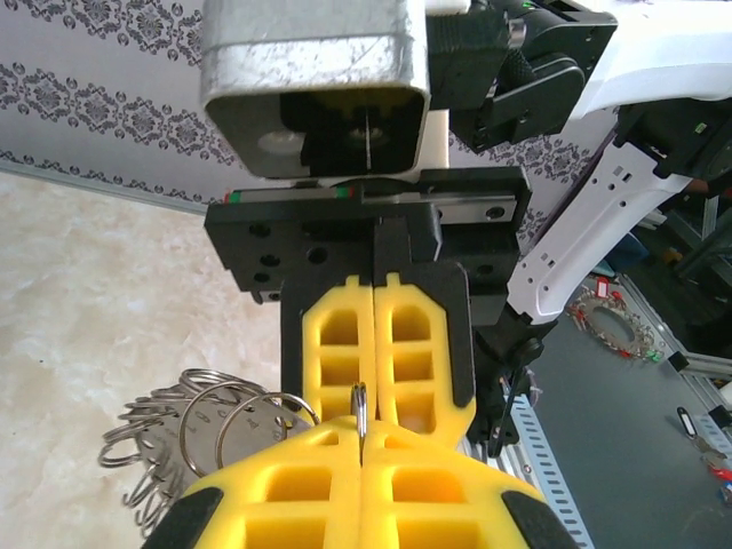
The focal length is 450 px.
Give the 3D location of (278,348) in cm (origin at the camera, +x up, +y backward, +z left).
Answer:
(-8.2, -52.7, 9.3)

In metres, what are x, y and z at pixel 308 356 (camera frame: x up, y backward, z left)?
(-0.021, -0.123, 0.014)

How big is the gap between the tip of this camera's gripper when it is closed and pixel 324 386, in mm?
34

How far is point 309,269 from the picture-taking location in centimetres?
13.3

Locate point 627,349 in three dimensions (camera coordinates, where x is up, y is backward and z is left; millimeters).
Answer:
(-125, -783, -472)

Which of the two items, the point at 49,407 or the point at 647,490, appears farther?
the point at 647,490

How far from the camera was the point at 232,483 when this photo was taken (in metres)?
0.066

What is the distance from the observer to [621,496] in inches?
21.51

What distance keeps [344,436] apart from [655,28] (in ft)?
0.920

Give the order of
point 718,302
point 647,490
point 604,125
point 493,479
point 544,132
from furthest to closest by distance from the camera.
point 718,302, point 604,125, point 647,490, point 544,132, point 493,479

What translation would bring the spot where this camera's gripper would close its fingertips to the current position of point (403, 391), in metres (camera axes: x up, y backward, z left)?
(0.004, -0.025, -0.011)

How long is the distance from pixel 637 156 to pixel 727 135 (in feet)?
0.205

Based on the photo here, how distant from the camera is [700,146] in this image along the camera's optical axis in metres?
0.350

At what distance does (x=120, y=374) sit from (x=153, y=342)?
49 millimetres

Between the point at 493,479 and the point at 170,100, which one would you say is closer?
the point at 493,479

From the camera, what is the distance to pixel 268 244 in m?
0.144

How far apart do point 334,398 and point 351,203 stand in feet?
0.193

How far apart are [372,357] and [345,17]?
0.261ft

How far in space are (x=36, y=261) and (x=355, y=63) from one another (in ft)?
1.785

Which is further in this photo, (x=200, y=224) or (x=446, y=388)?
(x=200, y=224)

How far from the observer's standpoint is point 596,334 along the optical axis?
2.593 ft

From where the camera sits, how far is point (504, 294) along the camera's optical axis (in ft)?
0.566

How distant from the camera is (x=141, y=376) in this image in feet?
1.446

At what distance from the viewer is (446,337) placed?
12.2 centimetres

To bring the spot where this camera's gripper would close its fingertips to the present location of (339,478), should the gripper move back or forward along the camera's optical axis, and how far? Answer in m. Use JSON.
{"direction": "back", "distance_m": 0.026}

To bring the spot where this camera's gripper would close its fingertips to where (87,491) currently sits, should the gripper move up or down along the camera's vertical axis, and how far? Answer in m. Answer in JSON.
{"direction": "down", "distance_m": 0.136}

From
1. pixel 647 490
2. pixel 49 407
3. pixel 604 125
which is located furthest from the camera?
pixel 604 125
